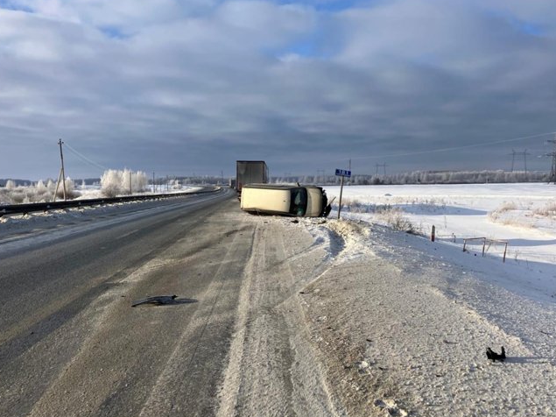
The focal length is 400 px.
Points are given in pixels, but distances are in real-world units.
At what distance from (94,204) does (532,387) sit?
32.3m

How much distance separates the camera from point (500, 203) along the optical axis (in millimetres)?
50401

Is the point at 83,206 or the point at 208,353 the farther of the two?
the point at 83,206

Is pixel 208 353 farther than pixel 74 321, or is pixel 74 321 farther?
pixel 74 321

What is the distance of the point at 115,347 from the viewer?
4.23 metres

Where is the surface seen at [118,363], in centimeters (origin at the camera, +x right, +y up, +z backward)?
(-157, -152, -384)

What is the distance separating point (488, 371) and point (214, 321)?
10.2 ft

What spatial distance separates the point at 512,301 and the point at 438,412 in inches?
168

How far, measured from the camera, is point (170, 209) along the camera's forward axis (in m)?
29.4

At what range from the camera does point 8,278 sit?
24.1 ft

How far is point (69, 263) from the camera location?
29.0 feet

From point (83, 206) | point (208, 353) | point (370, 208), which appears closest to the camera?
point (208, 353)

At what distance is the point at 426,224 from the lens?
28991 mm

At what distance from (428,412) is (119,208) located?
30601mm

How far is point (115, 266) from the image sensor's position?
859 centimetres

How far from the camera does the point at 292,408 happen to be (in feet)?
10.1

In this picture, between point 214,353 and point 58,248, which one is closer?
point 214,353

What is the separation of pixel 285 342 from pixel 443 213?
39333 mm

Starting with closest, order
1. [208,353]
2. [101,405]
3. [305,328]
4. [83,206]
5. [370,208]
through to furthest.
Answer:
[101,405]
[208,353]
[305,328]
[83,206]
[370,208]

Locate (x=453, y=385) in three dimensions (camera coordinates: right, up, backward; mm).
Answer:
(1466, -1481, -3360)

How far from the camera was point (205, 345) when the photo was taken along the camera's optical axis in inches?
170

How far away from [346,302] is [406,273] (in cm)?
242

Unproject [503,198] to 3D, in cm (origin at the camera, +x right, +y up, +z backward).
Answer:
(3296, 143, -5975)
